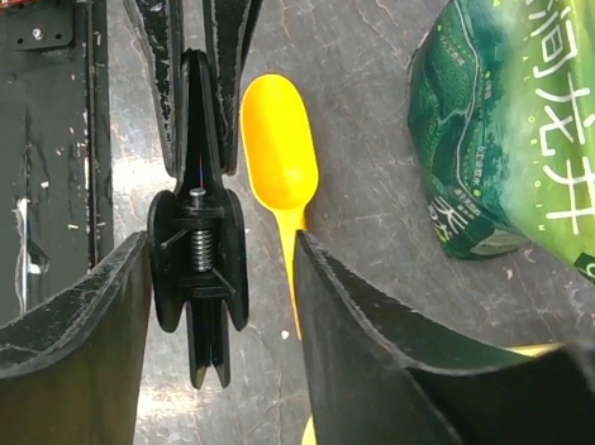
From the wrist camera's view, if the gripper slides right, is it moving toward or away from the green pouch? Return JSON.
=> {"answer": "toward"}
Would a small rightward shift of the gripper, as seen by the wrist camera, take it toward or away from the green pouch? Return JSON.
=> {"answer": "toward"}
Imagine wiping the image blank with a sideways stroke beginning at the left border. Does the black clip vanish ahead of the centre point? Return JSON.
=> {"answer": "yes"}
If a loop walks image rows from top to bottom, which of the black clip or the green pouch does it hit last? Return JSON.
=> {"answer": "the black clip"}
Assuming the green pouch and the black clip were identical in real size, which would cover more pixels, the green pouch or the black clip? Return JSON.
=> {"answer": "the black clip"}
For an observer way out past the green pouch and the black clip, facing the camera, which would be the foreground object, the black clip or the green pouch? Return JSON.
=> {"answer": "the green pouch"}
